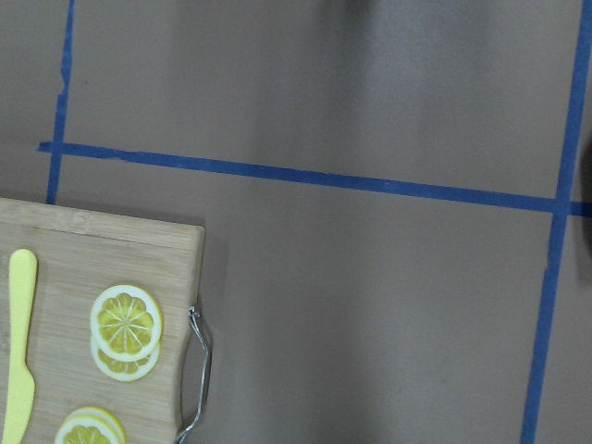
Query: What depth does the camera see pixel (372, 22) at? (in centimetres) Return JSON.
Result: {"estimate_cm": 32.4}
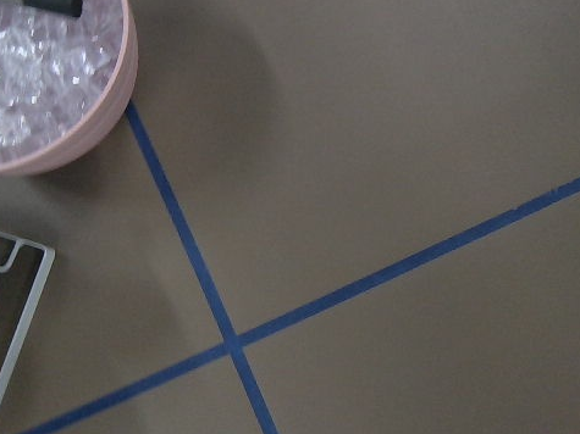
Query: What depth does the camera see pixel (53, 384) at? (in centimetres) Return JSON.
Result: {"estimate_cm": 42.4}
